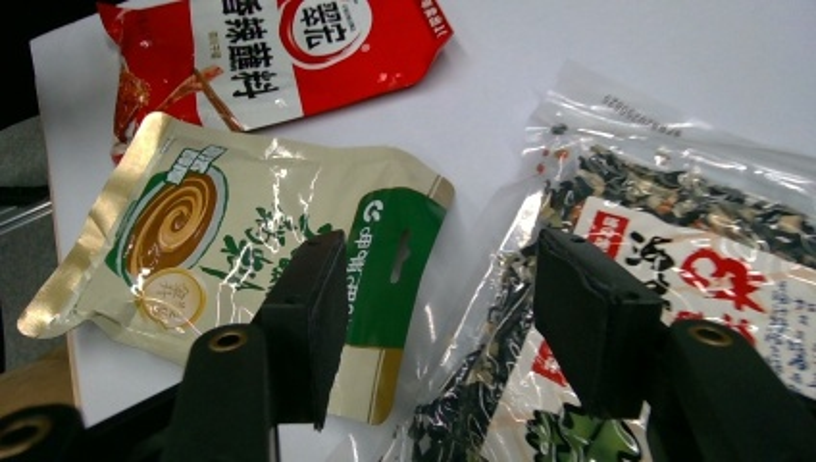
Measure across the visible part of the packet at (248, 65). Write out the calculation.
True size ≈ 19.5 cm
Edges: (119, 79), (443, 45)
Size in pixels = sqrt((443 - 119)^2 + (79 - 45)^2) = 326 px
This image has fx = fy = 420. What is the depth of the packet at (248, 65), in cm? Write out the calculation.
Distance = focal length * true size / size in pixels = 420 * 19.5 / 326 = 25.1 cm
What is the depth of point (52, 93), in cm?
28.5
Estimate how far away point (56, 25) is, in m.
0.328
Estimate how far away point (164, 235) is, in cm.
19.7
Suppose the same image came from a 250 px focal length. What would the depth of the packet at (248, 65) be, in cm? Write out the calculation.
Distance = focal length * true size / size in pixels = 250 * 19.5 / 326 = 15.0 cm
